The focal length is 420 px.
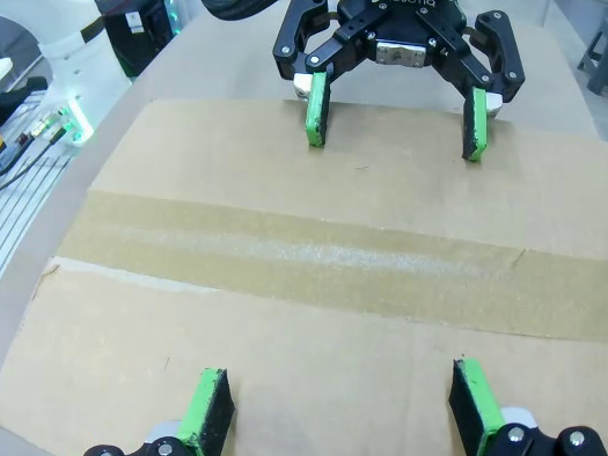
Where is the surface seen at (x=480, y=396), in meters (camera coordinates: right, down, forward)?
(0.051, 0.048, 0.107)

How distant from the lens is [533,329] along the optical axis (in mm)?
146

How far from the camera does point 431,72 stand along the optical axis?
1.539ft

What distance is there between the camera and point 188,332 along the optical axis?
0.158m

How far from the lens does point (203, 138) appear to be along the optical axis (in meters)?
0.230

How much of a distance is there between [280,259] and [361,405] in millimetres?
70

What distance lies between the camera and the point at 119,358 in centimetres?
15.3

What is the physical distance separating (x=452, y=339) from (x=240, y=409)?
0.083 meters

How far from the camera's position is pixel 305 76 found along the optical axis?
0.230 meters

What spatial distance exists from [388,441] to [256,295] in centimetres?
7.7

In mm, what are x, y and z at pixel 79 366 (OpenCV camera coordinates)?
(-95, 56, 151)

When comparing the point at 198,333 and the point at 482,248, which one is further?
the point at 482,248

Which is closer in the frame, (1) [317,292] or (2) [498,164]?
(1) [317,292]

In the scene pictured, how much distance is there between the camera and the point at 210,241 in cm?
18.5

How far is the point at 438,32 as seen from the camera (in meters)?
0.220

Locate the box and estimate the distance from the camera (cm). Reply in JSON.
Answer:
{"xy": [332, 328], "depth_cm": 15.6}

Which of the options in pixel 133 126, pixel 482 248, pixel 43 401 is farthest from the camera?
pixel 133 126

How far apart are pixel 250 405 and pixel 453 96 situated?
1.347 feet
